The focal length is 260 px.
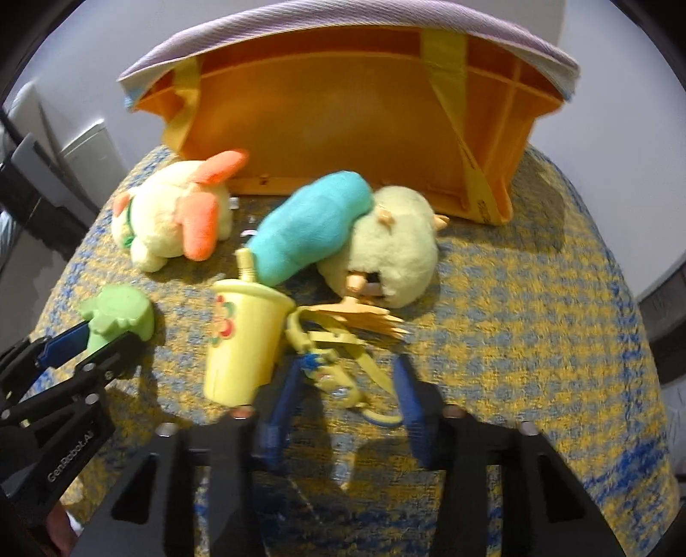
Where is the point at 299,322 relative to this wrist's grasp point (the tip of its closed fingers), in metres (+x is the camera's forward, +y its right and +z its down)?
(0.000, -0.022, -0.023)

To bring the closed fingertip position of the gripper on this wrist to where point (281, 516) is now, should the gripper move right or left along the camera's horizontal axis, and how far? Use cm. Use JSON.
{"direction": "left", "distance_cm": 3.1}

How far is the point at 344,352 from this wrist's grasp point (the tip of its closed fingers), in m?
0.009

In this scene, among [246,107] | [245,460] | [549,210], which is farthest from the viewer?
[549,210]

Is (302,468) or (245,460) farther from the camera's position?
(302,468)

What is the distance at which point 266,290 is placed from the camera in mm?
112

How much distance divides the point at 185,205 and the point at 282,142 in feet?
0.26

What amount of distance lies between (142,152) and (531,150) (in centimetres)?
73.2

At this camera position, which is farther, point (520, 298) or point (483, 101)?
point (520, 298)

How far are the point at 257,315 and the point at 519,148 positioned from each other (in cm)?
18.1

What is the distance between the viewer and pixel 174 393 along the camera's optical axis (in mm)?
124

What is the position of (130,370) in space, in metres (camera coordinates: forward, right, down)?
(0.131, -0.144, 0.051)

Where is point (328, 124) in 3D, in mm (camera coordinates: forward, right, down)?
(143, -9, -108)

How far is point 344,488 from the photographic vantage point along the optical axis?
4.04 inches

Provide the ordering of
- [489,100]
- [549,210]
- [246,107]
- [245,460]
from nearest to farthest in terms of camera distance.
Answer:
[245,460]
[489,100]
[246,107]
[549,210]

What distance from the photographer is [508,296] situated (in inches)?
5.62

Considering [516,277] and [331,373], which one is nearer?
[331,373]

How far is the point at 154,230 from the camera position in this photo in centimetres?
13.6

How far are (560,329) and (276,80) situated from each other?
0.762ft

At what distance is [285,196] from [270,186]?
0.052ft

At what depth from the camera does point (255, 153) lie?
0.558 ft

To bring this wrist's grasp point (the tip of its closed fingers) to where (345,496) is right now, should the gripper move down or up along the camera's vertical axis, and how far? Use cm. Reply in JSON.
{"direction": "down", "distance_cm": 6.1}

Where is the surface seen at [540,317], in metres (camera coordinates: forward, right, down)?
(0.134, 0.126, 0.015)

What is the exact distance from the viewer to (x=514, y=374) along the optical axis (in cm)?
12.0

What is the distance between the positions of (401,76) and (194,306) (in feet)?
0.60

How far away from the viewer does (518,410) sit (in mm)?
109

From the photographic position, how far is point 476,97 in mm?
97
